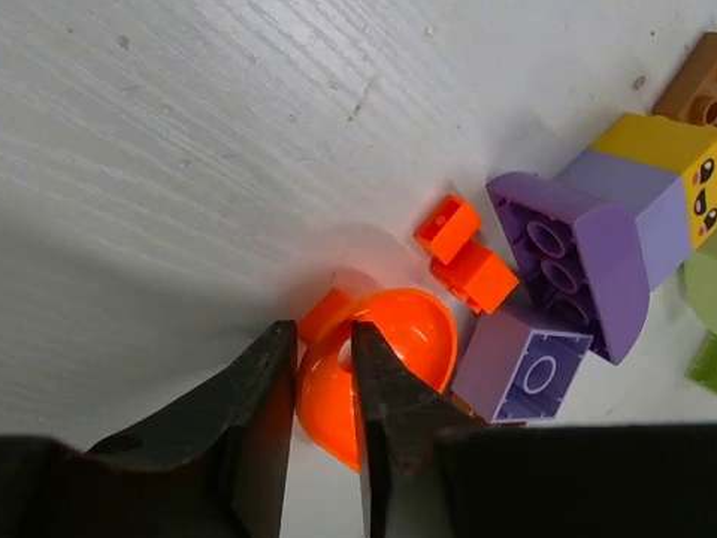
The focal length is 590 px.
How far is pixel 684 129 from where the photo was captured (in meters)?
0.171

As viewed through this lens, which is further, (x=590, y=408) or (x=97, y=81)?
(x=590, y=408)

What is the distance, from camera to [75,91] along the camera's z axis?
0.342 feet

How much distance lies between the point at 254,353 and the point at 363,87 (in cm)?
6.5

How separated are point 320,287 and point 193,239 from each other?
0.121ft

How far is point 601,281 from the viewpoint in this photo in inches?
6.24

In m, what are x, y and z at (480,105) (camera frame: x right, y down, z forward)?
(0.032, -0.043, 0.154)

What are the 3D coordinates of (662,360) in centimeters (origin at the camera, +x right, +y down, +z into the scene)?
(13.7, 4.2, 26.6)

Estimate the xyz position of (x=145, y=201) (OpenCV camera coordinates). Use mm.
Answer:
(-44, -14, 119)

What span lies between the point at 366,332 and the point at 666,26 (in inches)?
5.40

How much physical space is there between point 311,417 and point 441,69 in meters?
0.093

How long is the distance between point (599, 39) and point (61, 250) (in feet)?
0.498

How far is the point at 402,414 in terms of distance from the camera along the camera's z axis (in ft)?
0.280

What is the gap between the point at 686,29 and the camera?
0.185 m

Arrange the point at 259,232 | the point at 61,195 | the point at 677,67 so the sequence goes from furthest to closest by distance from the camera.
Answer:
the point at 677,67, the point at 259,232, the point at 61,195

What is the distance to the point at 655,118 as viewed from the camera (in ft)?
0.587

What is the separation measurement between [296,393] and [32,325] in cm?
6.0

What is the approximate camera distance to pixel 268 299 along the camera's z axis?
14.3cm

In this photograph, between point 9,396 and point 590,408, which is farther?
point 590,408

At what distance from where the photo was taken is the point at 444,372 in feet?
0.555

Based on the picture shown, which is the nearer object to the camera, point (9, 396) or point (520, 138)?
point (9, 396)

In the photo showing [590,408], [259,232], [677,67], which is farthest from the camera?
[590,408]

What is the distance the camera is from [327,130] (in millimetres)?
134
